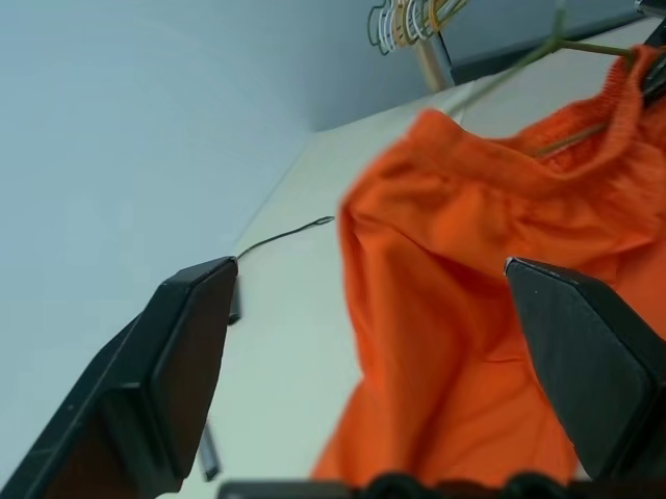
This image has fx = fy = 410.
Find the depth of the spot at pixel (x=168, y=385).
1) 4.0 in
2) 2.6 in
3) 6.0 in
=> 2
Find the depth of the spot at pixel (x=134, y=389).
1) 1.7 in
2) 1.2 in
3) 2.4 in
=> 3
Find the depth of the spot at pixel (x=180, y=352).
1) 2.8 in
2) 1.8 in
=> 1
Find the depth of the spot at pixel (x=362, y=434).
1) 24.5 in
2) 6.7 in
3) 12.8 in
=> 3
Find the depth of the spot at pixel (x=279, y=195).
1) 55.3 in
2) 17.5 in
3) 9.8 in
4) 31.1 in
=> 4
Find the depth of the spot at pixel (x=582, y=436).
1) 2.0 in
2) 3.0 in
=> 2
